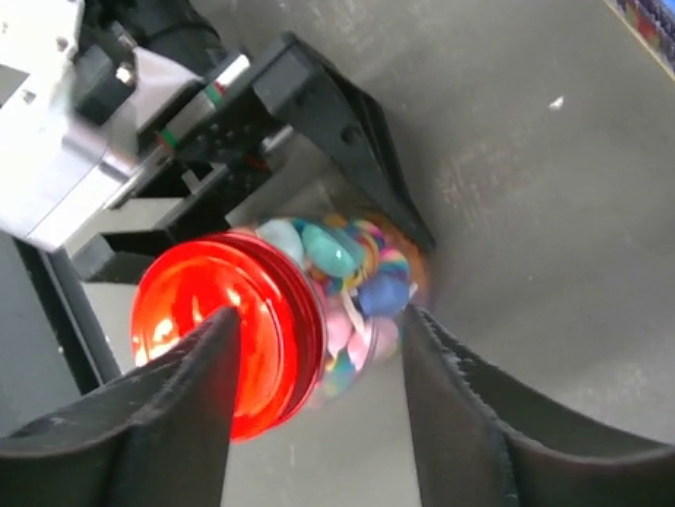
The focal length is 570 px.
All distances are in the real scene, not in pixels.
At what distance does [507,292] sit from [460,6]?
13.5 centimetres

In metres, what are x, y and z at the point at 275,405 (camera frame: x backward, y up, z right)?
(-0.164, -0.043, -0.018)

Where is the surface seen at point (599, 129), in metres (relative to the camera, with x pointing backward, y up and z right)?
(-0.244, 0.053, 0.113)

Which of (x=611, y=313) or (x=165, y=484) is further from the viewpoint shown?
(x=611, y=313)

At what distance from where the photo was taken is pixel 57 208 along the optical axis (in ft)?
0.518

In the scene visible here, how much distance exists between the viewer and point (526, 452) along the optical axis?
0.065 m

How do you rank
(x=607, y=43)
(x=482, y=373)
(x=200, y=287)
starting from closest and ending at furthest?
(x=482, y=373), (x=200, y=287), (x=607, y=43)

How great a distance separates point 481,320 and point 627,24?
0.143m

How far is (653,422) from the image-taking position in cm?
24.7

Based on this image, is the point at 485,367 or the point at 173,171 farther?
the point at 173,171

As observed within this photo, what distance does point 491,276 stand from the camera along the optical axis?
269 millimetres

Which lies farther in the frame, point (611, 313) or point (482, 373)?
point (611, 313)

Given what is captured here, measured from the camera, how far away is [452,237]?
0.275m

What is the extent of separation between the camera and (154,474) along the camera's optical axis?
77 millimetres

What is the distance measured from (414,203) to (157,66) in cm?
13.8

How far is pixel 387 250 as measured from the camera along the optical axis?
0.240 meters

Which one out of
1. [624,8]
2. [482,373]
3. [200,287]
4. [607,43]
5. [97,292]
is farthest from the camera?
[97,292]

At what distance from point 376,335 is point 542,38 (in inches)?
5.89

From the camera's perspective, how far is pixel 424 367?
114mm

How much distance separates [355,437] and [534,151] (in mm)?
171

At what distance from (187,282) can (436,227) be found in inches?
5.51

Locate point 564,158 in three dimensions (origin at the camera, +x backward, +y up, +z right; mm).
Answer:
(-251, 42, 100)

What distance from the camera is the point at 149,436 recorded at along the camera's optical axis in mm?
76
